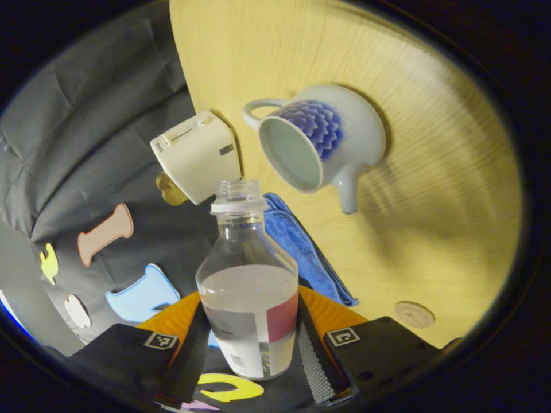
**Question:** Could you estimate how far the toaster @ 197,155 is from the camera?
A. 0.32 meters
B. 0.46 meters
**Answer:** A. 0.32 meters

**Question:** I'm checking: the cloth @ 303,246 further than 0.2 meters from the camera?
A. No
B. Yes
**Answer:** B. Yes

**Question:** Let me know the depth of the surface at 254,268.
A. 0.05 meters
B. 0.09 meters
**Answer:** B. 0.09 meters

**Question:** Distance of the teapot @ 320,137 from the lens?
A. 0.07 meters
B. 0.10 meters
**Answer:** B. 0.10 meters

**Question:** Is the surface at 205,83 set back farther from the camera than the surface at 263,309?
A. No
B. Yes
**Answer:** B. Yes

**Question:** Which is closer: the surface at 369,270, the surface at 237,335?
A. the surface at 237,335
B. the surface at 369,270
**Answer:** A. the surface at 237,335

**Question:** Which is the more faraway one, the surface at 298,127 or the surface at 221,148?
A. the surface at 298,127
B. the surface at 221,148
**Answer:** B. the surface at 221,148

